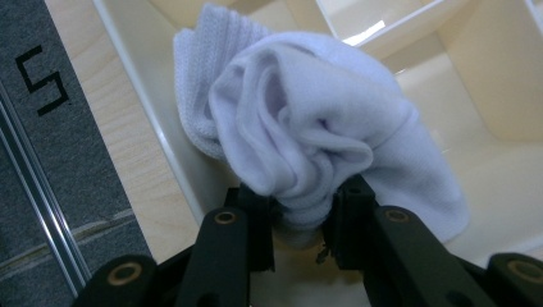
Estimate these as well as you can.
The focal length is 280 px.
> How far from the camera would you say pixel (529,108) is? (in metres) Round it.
0.10
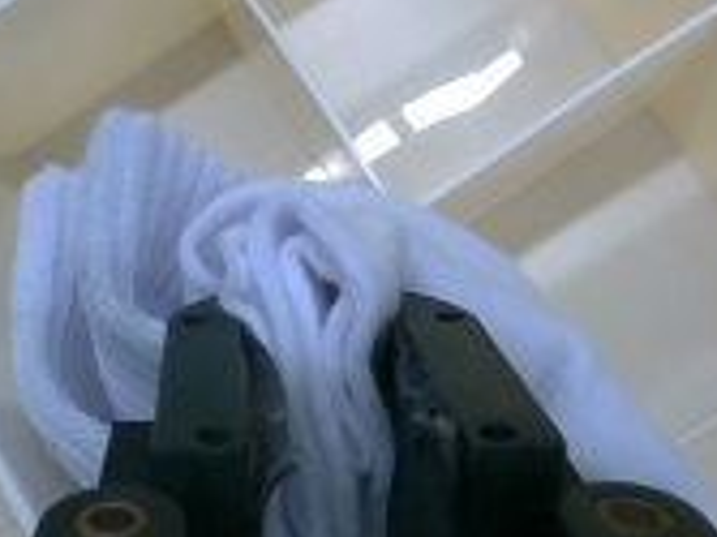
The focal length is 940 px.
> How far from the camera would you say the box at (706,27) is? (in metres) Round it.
0.14
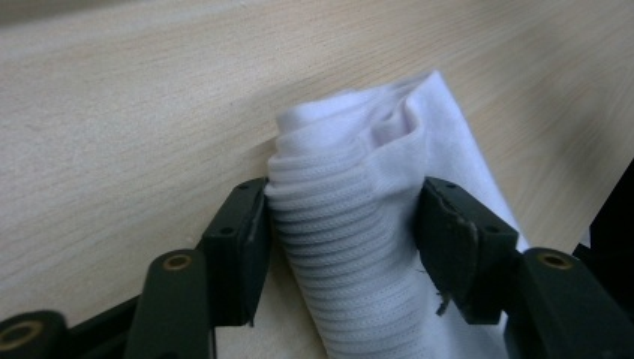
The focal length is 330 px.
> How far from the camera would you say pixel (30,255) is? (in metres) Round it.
0.08
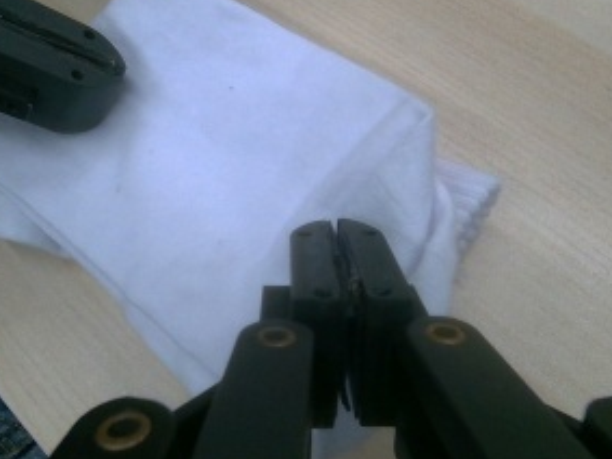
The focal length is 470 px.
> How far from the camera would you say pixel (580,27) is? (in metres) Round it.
0.13
